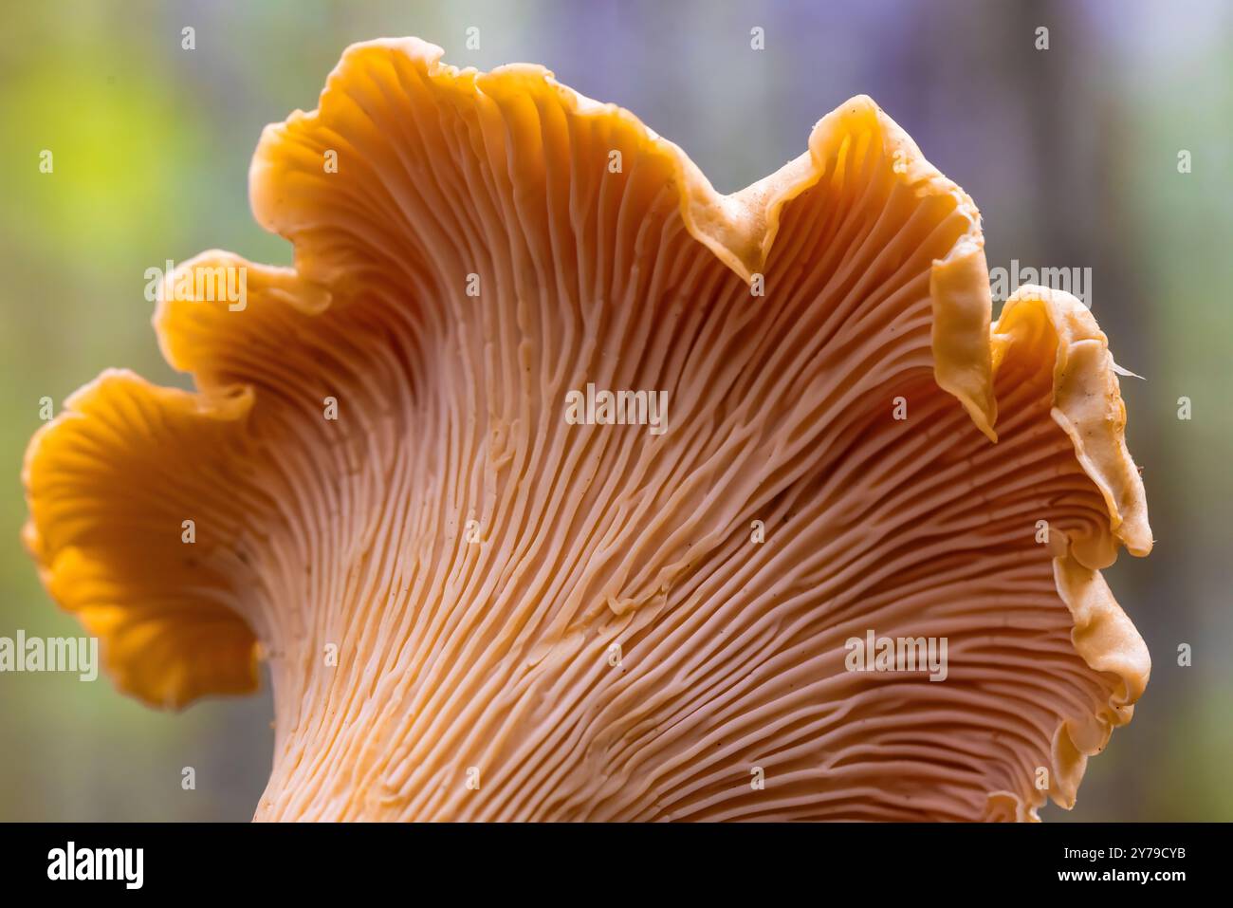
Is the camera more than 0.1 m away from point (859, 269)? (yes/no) no
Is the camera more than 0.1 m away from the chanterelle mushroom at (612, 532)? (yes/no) no
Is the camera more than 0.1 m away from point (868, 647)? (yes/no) no
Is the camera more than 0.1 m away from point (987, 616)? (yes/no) no
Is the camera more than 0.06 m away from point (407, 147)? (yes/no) yes
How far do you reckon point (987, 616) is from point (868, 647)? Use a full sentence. A straight line from point (987, 616) to point (868, 647) would be 7 mm long.
